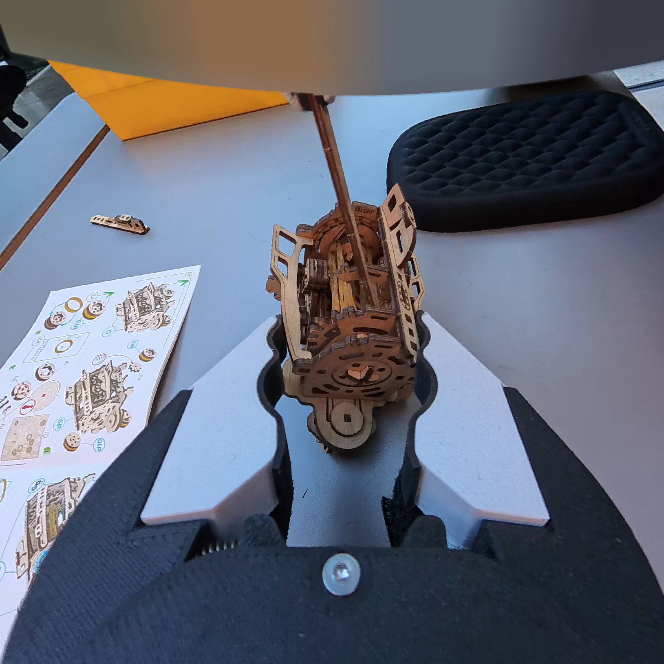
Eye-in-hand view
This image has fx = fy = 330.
Q: Between the point at (157,213) and the point at (192,219), what's the distance in inches? No need to be exact.
A: 2in
Q: Quick check: how far is the point at (548,146) from the point at (177,593) in inches? No need to be exact.
A: 12in
Q: distance from camera to the point at (192,219) in inches? No need to be exact.
A: 12in
Q: Measure how much further back the point at (157,213) is relative to the point at (548,146). Report lengths in inches. No need to be exact.
A: 4in
Q: Compute the depth of the point at (524,152) in camera coordinates. Report lengths in inches. No need to be exact.
A: 9in
Q: Relative to the point at (177,593), how far back does the point at (582,315) sit in inches? No need to be exact.
A: 5in
